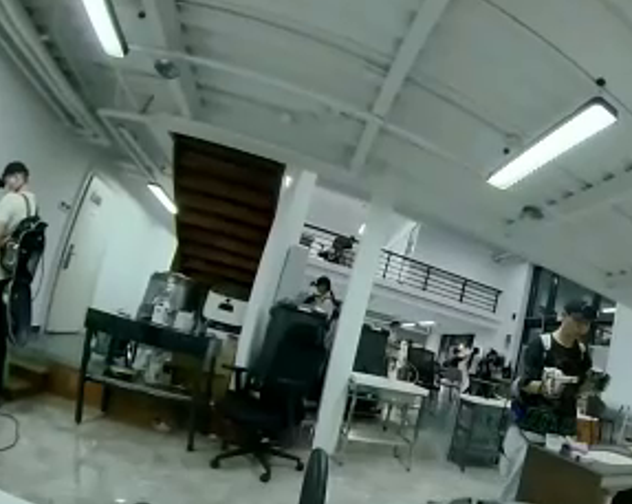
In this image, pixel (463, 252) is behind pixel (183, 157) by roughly 130 centimetres.
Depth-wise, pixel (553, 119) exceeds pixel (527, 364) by 48 centimetres.
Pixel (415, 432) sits 276 centimetres from the camera.
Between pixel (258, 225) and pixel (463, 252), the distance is 339 centimetres.
